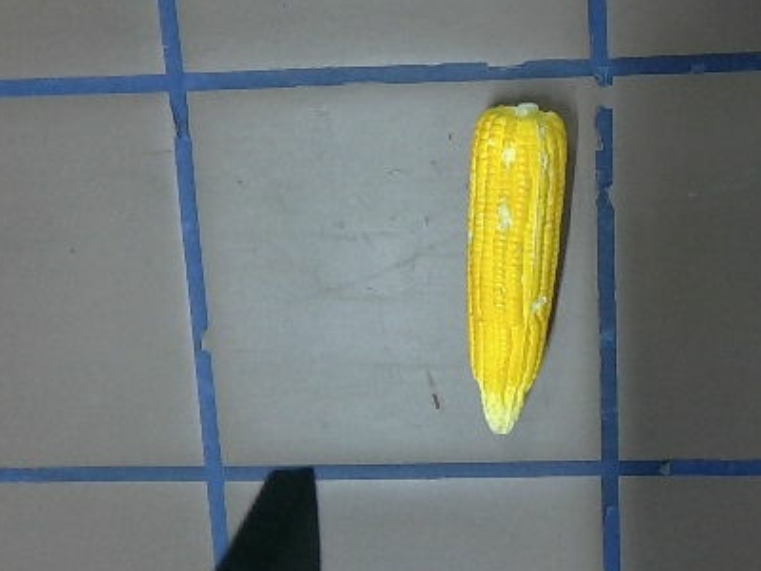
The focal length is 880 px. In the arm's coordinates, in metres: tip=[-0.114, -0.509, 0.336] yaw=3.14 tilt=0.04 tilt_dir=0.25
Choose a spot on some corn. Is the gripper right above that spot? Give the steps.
Corn: pixel (516, 189)
Where the gripper would land: (559, 208)
Gap right in the image ≈ -0.021 m
Gap up in the image ≈ 0.012 m
Image right, in the arm's axes = (cos(yaw), sin(yaw)) = (cos(3.14), sin(3.14)) = (-1.000, 0.002)
Image up, in the arm's axes = (-sin(yaw), cos(yaw)) = (-0.002, -1.000)
Move = gap right × image right + gap up × image up = -0.021 × (-1.000, 0.002) + 0.012 × (-0.002, -1.000) = (0.021, -0.012) m
Goal = tip + move = (-0.114, -0.509) + (0.021, -0.012) = (-0.093, -0.521) m
Length of the move = √(0.021² + (-0.012)²) = 0.024 m
Lined up (within 0.02 m)? 0.024 ≥ 0.02, so no
